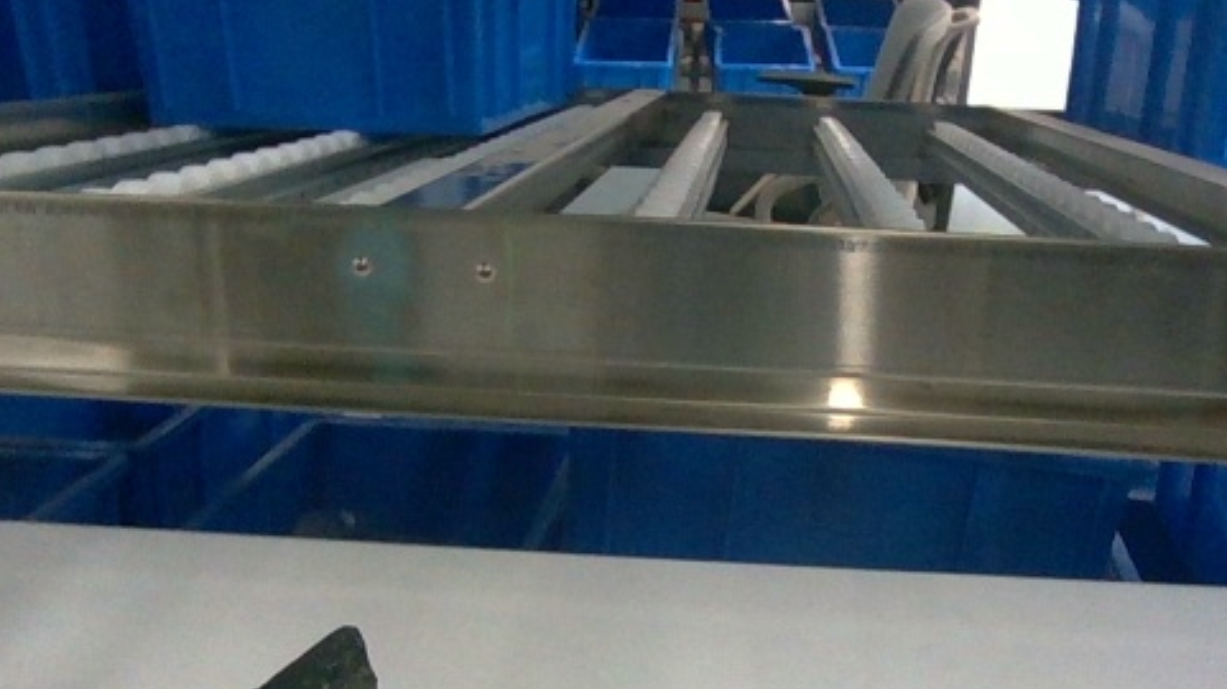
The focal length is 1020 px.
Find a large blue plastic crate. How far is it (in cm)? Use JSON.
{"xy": [651, 493], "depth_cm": 82.4}
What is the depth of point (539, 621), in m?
0.491
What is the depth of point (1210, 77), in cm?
90.5
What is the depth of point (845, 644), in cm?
48.6
